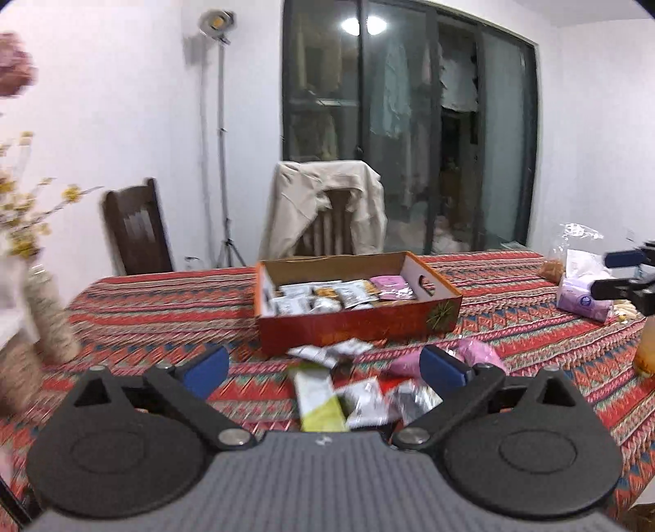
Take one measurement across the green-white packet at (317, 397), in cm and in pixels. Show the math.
Physical size ≈ 4.6 cm
Opposite edges: (296, 402), (335, 393)
Size in the image = sqrt((335 - 296)^2 + (402 - 393)^2) = 40 px
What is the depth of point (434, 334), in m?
0.483
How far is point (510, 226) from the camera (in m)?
2.521
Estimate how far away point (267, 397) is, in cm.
35.9
